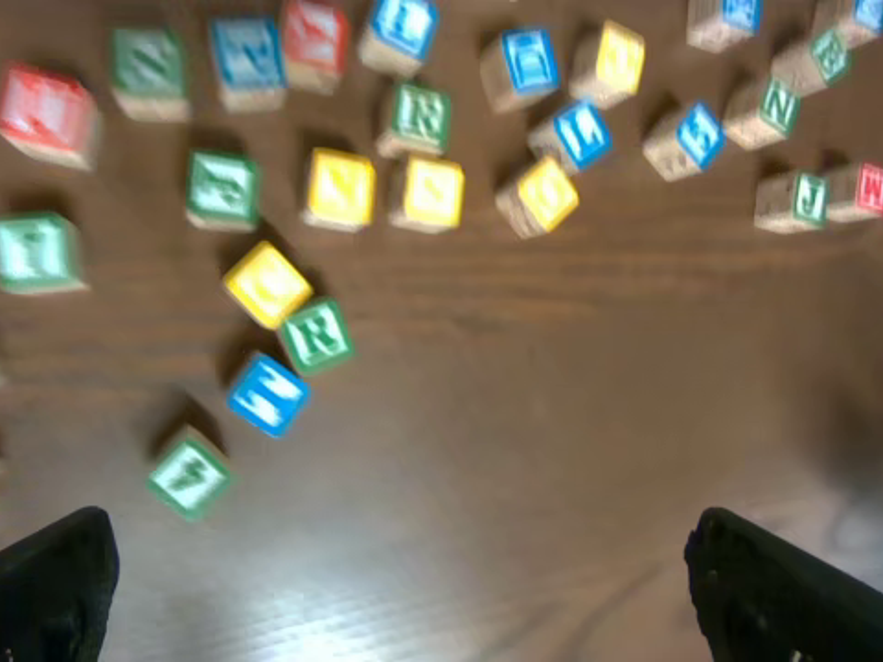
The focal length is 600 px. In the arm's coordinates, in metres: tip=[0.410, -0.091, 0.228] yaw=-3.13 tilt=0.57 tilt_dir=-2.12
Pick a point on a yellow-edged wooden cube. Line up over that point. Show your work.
Yellow-edged wooden cube: pixel (341, 190)
Where the gripper would land: (257, 407)
Offset right in the picture: about 0.039 m
Offset up in the picture: about 0.109 m
Picture right, in the arm's axes = (cos(yaw), sin(yaw)) = (cos(-3.13), sin(-3.13)) = (-1.000, -0.012)
Picture up, in the arm's axes = (-sin(yaw), cos(yaw)) = (0.012, -1.000)
Move = offset right * picture right + offset up * picture up = 0.039 * (-1.000, -0.012) + 0.109 * (0.012, -1.000) = (-0.038, -0.109) m
Target = tip + move = (0.410, -0.091) + (-0.038, -0.109) = (0.372, -0.200) m
Length of the move = sqrt((-0.038)^2 + (-0.109)^2) = 0.115 m
Lined up before moving (within 0.02 m)? 0.115 >= 0.02, so no
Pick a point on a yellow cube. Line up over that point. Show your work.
Yellow cube: pixel (267, 285)
Where the gripper would land: (257, 407)
Offset right in the picture: about 0.004 m
Offset up in the picture: about 0.059 m
Picture right, in the arm's axes = (cos(yaw), sin(yaw)) = (cos(-3.13), sin(-3.13)) = (-1.000, -0.012)
Picture up, in the arm's axes = (-sin(yaw), cos(yaw)) = (0.012, -1.000)
Move = offset right * picture right + offset up * picture up = 0.004 * (-1.000, -0.012) + 0.059 * (0.012, -1.000) = (-0.003, -0.059) m
Target = tip + move = (0.410, -0.091) + (-0.003, -0.059) = (0.407, -0.150) m
Length of the move = sqrt((-0.003)^2 + (-0.059)^2) = 0.059 m
Lined up before moving (within 0.02 m)? 0.059 >= 0.02, so no
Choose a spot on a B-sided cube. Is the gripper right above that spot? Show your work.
B-sided cube: pixel (50, 118)
Where the gripper would land: (257, 407)
Offset right in the picture: about -0.092 m
Offset up in the picture: about 0.129 m
Picture right, in the arm's axes = (cos(yaw), sin(yaw)) = (cos(-3.13), sin(-3.13)) = (-1.000, -0.012)
Picture up, in the arm's axes = (-sin(yaw), cos(yaw)) = (0.012, -1.000)
Move = offset right * picture right + offset up * picture up = -0.092 * (-1.000, -0.012) + 0.129 * (0.012, -1.000) = (0.094, -0.128) m
Target = tip + move = (0.410, -0.091) + (0.094, -0.128) = (0.504, -0.219) m
Length of the move = sqrt(0.094^2 + (-0.128)^2) = 0.159 m
Lined up (within 0.02 m)? 0.159 >= 0.02, so no
